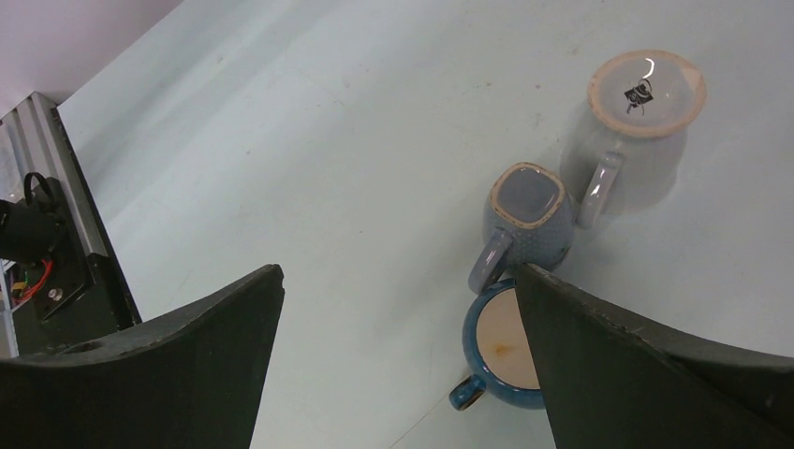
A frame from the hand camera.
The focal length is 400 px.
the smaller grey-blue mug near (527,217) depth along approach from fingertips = 0.081 meters.
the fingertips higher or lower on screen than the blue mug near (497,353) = Higher.
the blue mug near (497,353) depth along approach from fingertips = 0.016 meters.
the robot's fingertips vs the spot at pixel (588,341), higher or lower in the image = Higher.
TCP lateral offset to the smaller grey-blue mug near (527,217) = Right 0.079 meters.
